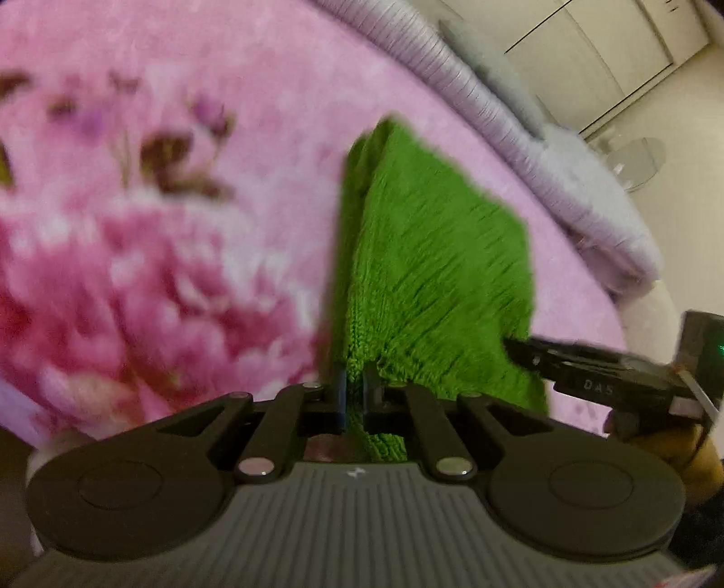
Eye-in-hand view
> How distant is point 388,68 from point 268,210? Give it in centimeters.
54.3 cm
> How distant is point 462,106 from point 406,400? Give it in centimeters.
79.5 cm
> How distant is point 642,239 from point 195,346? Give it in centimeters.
131.5 cm
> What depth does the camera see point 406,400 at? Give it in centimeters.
9.9 cm
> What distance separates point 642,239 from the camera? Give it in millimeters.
868 mm
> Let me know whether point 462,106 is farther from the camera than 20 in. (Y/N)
Y
